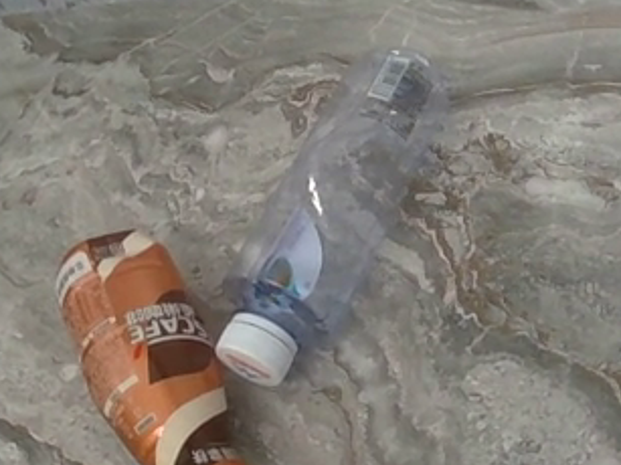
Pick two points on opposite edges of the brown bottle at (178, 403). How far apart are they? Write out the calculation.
Real span ≈ 5.0 cm
Edges: (113, 432), (224, 384)
Apparent span = sqrt((224 - 113)^2 + (432 - 384)^2) = 121 px
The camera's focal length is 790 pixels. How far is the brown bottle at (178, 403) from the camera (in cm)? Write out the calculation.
Depth = focal length * real span / apparent span = 790 * 5.0 / 121 = 32.6 cm
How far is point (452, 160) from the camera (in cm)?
40.9
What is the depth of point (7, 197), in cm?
55.3
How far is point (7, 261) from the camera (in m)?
0.50
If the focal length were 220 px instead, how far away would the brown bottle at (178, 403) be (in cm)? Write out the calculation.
Depth = focal length * real span / apparent span = 220 * 5.0 / 121 = 9.1 cm
